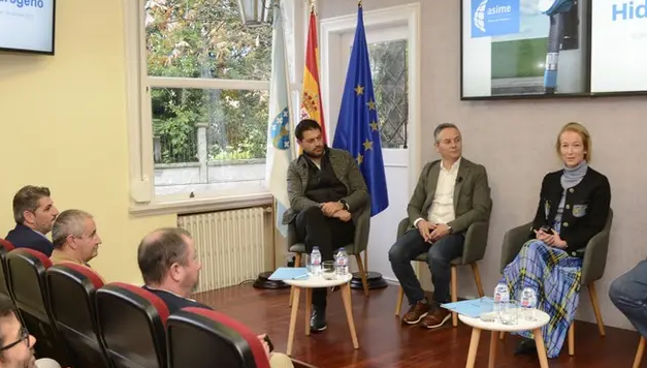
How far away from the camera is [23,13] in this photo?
4.44 metres

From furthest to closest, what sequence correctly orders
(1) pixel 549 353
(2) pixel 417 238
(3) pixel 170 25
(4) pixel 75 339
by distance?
(3) pixel 170 25 > (2) pixel 417 238 > (1) pixel 549 353 > (4) pixel 75 339

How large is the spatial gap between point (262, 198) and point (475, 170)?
80.6 inches

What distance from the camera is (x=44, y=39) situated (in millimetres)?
4591

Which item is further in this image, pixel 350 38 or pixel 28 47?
pixel 350 38

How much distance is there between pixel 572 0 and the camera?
4.34 m

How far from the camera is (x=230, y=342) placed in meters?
1.70

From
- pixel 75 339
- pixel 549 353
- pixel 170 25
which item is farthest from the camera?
pixel 170 25

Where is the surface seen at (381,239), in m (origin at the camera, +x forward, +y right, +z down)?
(5.82, 0.48, 0.45)

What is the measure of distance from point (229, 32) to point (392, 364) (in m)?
3.23

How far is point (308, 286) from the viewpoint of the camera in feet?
12.3

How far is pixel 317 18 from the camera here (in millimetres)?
6114

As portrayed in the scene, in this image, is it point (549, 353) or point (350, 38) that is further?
point (350, 38)

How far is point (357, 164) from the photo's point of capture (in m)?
5.08

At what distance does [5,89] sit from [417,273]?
3.17 meters

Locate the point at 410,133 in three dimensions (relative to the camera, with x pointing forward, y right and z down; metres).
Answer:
(5.43, 0.66, -0.38)

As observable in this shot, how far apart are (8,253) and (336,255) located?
5.72 ft

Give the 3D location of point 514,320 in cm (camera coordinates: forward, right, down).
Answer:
(300, 81, 58)

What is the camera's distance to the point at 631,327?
424 cm

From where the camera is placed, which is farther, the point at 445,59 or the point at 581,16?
the point at 445,59

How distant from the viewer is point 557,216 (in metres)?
3.98

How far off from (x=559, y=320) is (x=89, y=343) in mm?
2416

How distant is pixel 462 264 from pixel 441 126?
91 cm
